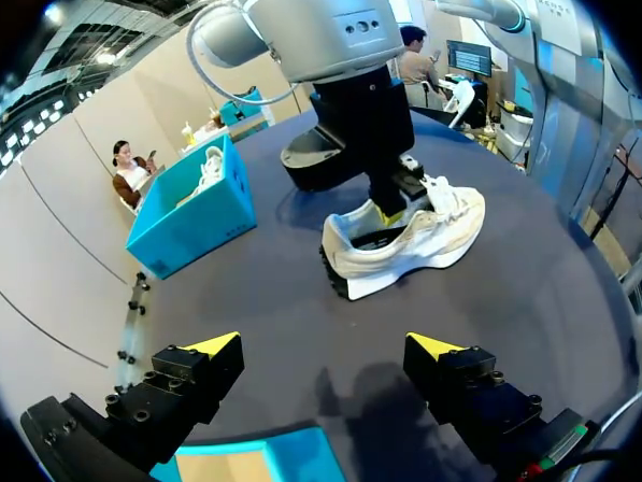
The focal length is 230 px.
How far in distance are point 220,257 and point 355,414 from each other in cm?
39.9

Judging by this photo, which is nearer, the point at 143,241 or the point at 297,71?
the point at 297,71

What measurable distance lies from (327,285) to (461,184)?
0.35m

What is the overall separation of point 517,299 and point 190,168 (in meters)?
0.92

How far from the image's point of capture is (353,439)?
0.648 ft

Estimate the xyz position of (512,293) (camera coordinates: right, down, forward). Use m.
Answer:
(0.290, 0.075, 0.248)

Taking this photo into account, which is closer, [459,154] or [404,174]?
[404,174]

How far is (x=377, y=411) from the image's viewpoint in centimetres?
21.5

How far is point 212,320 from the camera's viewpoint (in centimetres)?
36.6

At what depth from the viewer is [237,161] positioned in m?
0.59

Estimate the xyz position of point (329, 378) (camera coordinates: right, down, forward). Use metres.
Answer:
(0.011, 0.179, 0.260)

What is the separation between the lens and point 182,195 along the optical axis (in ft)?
2.32

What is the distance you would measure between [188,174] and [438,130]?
82.9cm

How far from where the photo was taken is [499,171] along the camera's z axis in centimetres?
40.7

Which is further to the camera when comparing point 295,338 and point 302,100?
point 302,100

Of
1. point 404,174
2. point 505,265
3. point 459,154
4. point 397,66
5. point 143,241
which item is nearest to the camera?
point 404,174

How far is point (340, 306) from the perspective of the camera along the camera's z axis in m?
0.32

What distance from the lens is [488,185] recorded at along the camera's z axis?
390mm

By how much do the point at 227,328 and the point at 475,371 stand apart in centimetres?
37.6

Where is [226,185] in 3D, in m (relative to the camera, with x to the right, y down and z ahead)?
(-0.180, -0.107, 0.400)

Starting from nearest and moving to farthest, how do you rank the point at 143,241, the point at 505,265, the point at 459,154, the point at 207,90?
the point at 505,265
the point at 143,241
the point at 459,154
the point at 207,90

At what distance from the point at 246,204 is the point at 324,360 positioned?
1.178 ft

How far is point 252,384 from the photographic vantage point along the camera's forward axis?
0.902ft
